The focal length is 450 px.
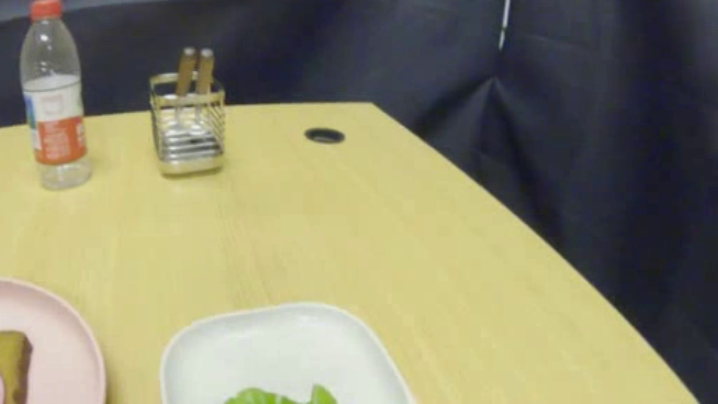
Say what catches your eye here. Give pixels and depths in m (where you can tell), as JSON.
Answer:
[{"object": "wire holder", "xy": [187, 123]}, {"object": "table", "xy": [483, 282], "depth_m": 0.377}, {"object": "clear water bottle", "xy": [55, 92]}]

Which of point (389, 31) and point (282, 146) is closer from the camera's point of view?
point (282, 146)

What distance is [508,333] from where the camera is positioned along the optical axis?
32.1cm

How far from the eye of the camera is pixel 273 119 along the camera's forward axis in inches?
28.11

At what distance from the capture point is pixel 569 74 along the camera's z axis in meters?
0.779

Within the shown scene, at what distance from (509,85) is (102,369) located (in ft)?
3.177

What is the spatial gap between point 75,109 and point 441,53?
0.768 metres

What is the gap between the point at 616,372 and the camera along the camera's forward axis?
288 millimetres

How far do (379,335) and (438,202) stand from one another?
0.796 ft

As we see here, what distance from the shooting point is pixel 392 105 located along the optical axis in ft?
3.205

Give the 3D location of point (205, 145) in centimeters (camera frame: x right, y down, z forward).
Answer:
(-16.8, -7.4, 47.6)

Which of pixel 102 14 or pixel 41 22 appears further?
pixel 102 14

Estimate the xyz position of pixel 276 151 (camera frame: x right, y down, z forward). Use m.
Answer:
(-0.107, -0.078, 0.584)

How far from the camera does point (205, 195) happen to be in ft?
1.473

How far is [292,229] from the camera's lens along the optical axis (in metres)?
0.414

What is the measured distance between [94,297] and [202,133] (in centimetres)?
25.3

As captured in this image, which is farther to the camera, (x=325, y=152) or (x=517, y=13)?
(x=517, y=13)

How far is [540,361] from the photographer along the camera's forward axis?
29.6 centimetres
